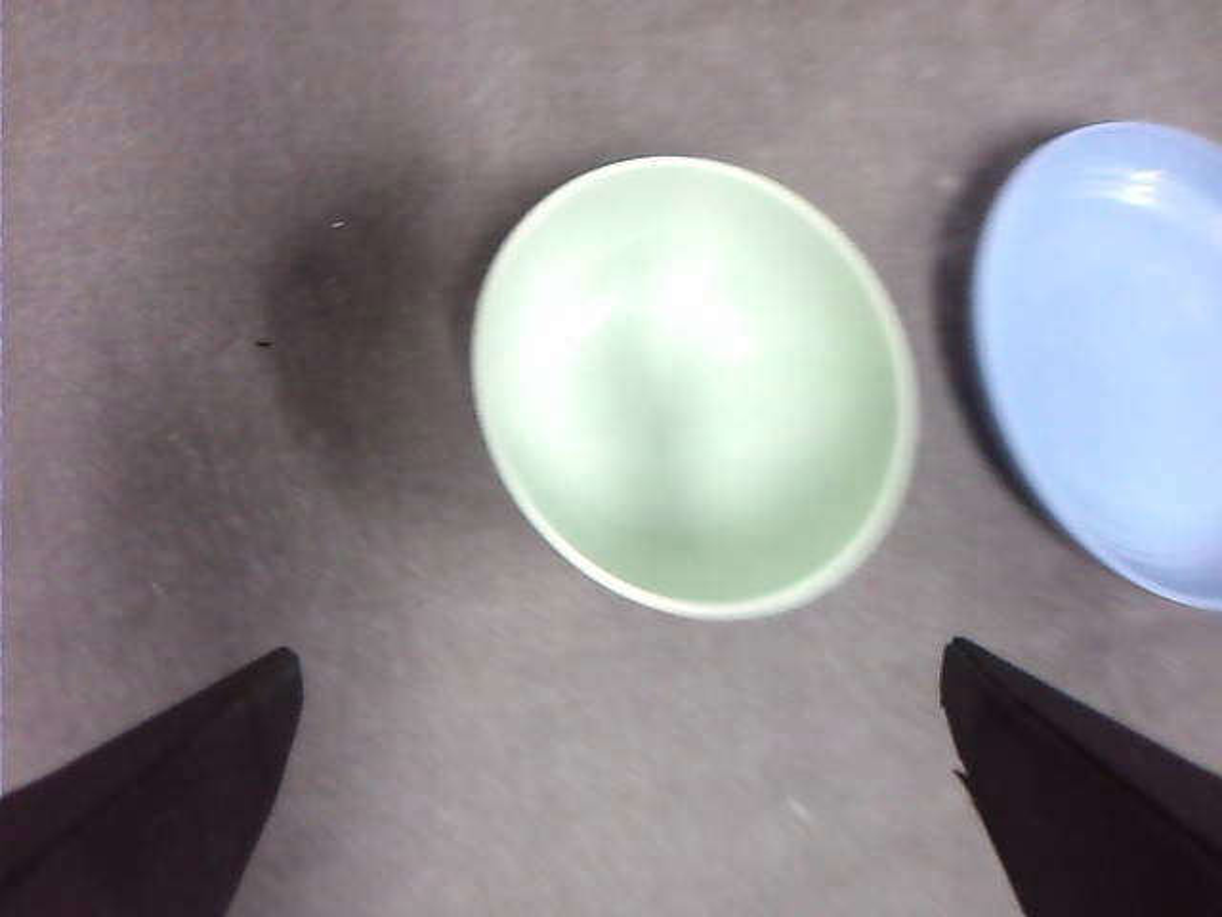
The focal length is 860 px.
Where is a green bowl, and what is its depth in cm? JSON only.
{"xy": [692, 384], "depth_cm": 31.1}
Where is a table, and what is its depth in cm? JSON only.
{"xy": [231, 230], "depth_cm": 27.6}
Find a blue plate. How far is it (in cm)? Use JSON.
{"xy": [1125, 344], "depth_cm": 36.2}
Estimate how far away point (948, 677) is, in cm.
11.9
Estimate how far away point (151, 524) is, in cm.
25.4
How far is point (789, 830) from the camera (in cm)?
28.9
